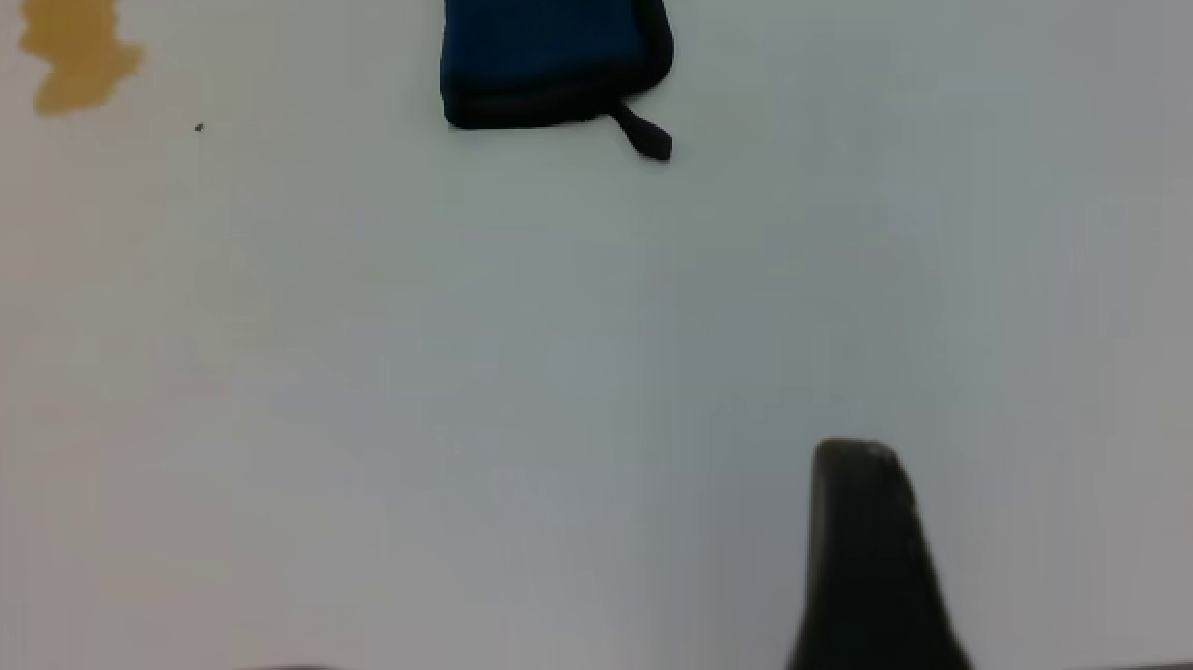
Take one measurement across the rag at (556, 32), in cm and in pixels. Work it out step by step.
Real size ≈ 10.7 cm
Edge pixels: (444, 30), (671, 35)
Size in the image = sqrt((671 - 444)^2 + (35 - 30)^2) = 227 px
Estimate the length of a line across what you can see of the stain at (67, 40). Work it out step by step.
Real size ≈ 4.5 cm
Edge pixels: (25, 51), (119, 27)
Size in the image = sqrt((119 - 25)^2 + (51 - 27)^2) = 97 px
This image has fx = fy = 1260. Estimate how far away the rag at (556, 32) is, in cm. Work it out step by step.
Distance = focal length * real size / size in the image = 1260 * 10.7 / 227 = 59.4 cm
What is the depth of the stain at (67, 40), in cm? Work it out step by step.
Distance = focal length * real size / size in the image = 1260 * 4.5 / 97 = 58.5 cm
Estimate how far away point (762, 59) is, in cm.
60.0
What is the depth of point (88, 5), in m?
0.632
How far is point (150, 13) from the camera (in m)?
0.628
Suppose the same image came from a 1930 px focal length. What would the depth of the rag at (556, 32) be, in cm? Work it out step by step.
Distance = focal length * real size / size in the image = 1930 * 10.7 / 227 = 91.0 cm
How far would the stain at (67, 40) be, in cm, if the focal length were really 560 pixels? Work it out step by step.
Distance = focal length * real size / size in the image = 560 * 4.5 / 97 = 26.0 cm
